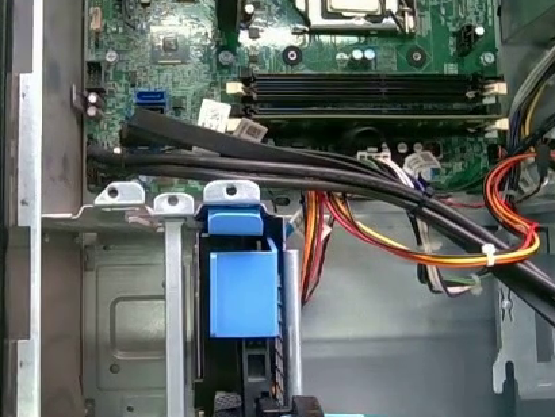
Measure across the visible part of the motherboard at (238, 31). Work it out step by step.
Real size ~ 24.5 cm
Edge pixels: (87, 31), (496, 31)
Apparent size = 496 - 87 = 409 px
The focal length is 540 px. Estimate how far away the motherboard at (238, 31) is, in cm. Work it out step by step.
Distance = focal length * real size / apparent size = 540 * 24.5 / 409 = 32.3 cm
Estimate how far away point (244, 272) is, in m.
0.16
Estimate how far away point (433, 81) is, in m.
0.31
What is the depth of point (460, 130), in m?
0.30
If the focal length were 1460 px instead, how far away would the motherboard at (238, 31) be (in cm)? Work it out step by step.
Distance = focal length * real size / apparent size = 1460 * 24.5 / 409 = 87.5 cm
